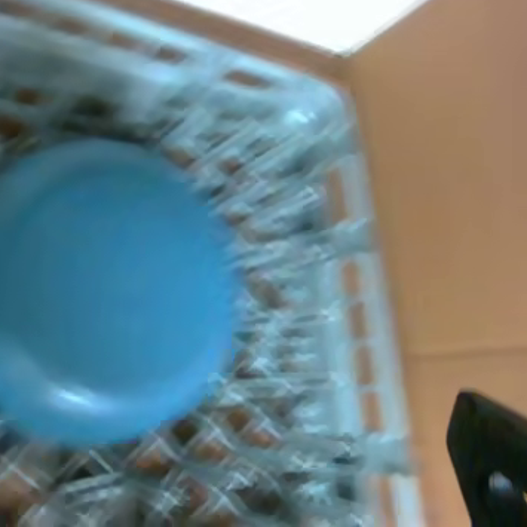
(1) Distance the end effector must still advance to come level with the dish located at (x=91, y=291) in mm?
Solution: 170 millimeters
(2) What direction, left or right, puts the gripper in line with the dish located at (x=91, y=291)?
Solution: left
